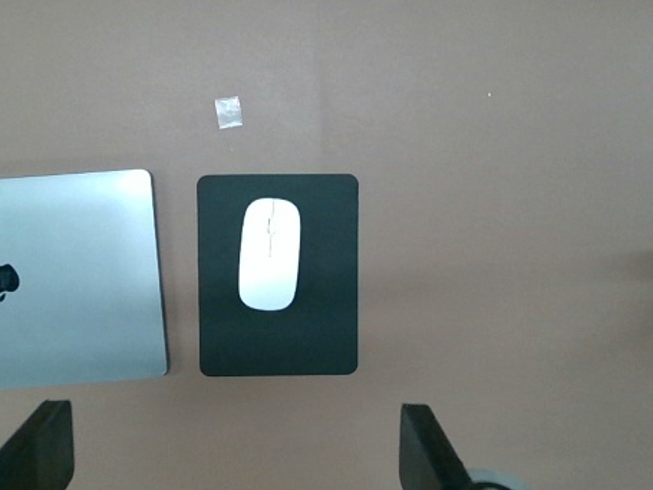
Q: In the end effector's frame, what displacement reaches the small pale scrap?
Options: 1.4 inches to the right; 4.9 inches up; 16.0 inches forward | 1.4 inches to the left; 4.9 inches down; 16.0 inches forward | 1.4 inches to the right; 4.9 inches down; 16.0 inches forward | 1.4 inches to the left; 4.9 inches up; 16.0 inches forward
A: 1.4 inches to the left; 4.9 inches up; 16.0 inches forward
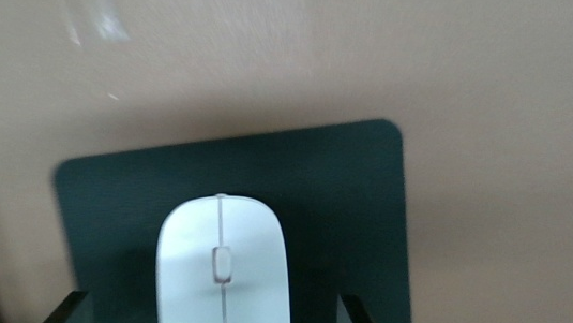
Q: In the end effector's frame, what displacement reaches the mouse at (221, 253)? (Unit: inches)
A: 0.0 inches to the right; 0.5 inches up; 0.8 inches forward
